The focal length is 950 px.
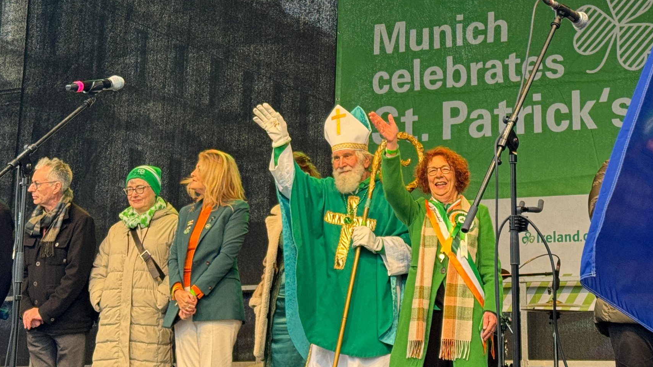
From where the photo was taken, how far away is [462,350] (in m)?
4.23

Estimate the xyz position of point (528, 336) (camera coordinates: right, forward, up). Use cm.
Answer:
(130, 615, -98)

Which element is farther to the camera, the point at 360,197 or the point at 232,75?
the point at 232,75

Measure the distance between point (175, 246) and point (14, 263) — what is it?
3.16 feet

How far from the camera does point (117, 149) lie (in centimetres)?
702

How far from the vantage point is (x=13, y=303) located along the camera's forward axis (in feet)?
15.6

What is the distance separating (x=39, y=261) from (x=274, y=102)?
2.02 metres

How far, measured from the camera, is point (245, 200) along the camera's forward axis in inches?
234

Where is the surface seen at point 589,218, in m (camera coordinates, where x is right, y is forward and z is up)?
(1.60, 5.82, -0.21)

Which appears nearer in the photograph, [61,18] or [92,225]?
[92,225]

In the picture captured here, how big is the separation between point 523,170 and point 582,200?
42 cm

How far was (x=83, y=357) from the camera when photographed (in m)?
5.57

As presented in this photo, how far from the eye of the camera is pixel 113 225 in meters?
6.08

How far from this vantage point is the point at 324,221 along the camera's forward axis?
4.70 metres

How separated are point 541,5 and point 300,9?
1.68 meters

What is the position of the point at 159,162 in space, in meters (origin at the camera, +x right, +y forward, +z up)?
(-1.22, 6.93, 0.15)

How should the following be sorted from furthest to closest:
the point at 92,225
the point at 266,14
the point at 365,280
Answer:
the point at 266,14, the point at 92,225, the point at 365,280

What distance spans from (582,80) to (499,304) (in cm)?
287

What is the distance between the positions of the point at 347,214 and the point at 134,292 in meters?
1.59

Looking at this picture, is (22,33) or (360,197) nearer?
(360,197)

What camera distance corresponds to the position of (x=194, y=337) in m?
5.22

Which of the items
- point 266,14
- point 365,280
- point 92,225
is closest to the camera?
point 365,280

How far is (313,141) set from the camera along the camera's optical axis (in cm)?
668
